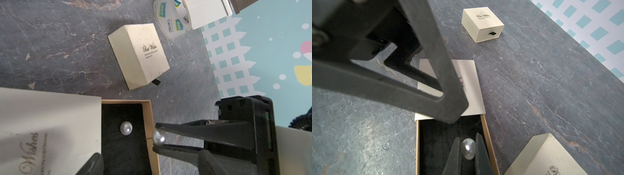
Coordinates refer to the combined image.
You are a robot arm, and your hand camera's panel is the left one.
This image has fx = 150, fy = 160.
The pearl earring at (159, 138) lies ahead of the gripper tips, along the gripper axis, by 3.0 centimeters.
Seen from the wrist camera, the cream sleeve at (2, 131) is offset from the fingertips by 8.2 centimeters left.
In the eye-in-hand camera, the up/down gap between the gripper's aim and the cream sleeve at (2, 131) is 2.4 centimeters up.
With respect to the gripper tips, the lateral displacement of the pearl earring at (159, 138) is 0.9 centimeters right.
